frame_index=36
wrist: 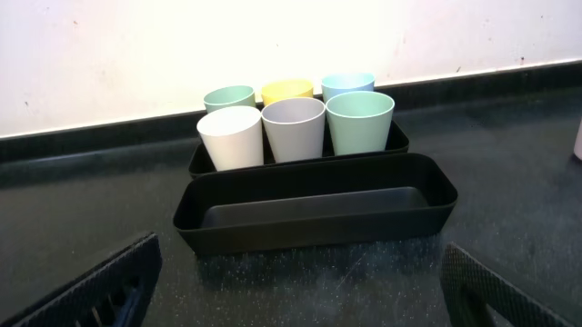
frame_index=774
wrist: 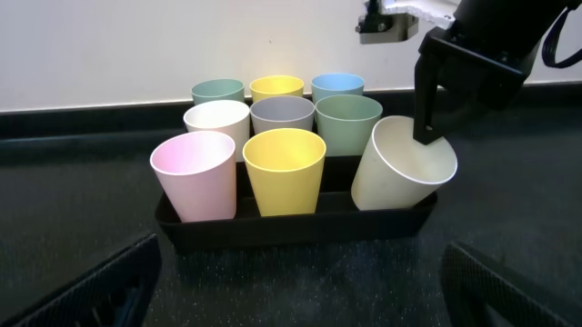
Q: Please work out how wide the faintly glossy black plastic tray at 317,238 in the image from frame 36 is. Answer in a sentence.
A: I'd say 9.2 centimetres.
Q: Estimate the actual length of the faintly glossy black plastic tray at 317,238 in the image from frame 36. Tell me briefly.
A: around 26.9 centimetres
